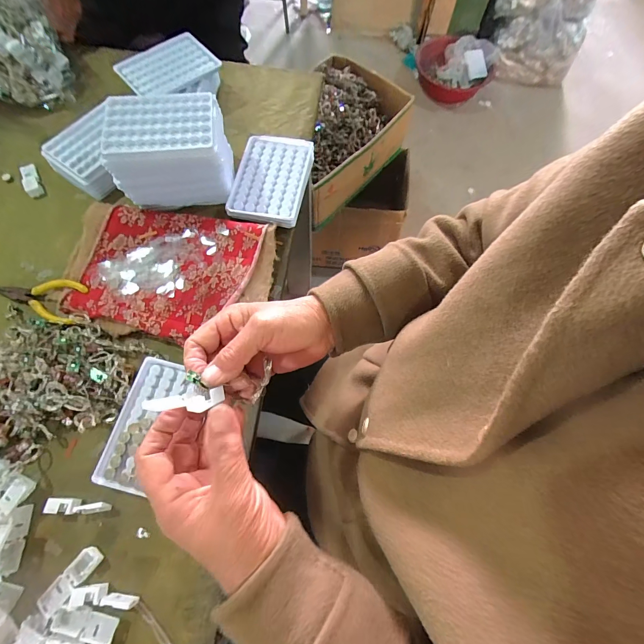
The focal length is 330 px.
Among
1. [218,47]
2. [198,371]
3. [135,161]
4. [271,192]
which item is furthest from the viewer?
[218,47]

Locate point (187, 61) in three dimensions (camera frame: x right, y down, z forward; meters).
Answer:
(-0.200, -0.389, 0.488)

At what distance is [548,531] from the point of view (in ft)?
0.47

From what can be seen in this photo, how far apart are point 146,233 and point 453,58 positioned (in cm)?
162.6

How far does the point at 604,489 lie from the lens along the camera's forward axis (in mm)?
120

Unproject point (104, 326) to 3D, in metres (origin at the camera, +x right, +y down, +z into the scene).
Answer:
(-0.252, 0.006, 0.379)

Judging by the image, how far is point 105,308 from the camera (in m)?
0.38

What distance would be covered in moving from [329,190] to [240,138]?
0.33 metres

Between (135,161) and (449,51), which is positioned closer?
(135,161)

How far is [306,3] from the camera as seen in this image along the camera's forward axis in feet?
5.48

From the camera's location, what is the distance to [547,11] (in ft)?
4.05

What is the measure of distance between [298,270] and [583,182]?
0.90 m

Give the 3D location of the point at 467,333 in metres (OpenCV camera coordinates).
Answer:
(0.092, 0.007, 0.208)

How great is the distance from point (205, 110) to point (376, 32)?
1.74 metres

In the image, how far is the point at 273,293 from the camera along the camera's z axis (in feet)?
1.35

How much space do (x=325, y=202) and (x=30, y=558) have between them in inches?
30.78

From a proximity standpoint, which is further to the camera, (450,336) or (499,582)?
(450,336)

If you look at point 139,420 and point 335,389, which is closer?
point 139,420

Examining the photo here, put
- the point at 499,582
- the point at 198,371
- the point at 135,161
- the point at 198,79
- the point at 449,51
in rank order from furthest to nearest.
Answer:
1. the point at 449,51
2. the point at 198,79
3. the point at 135,161
4. the point at 198,371
5. the point at 499,582

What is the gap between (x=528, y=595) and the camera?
14.8 centimetres

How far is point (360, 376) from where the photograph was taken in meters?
0.41

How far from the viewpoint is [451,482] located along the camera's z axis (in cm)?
20.0
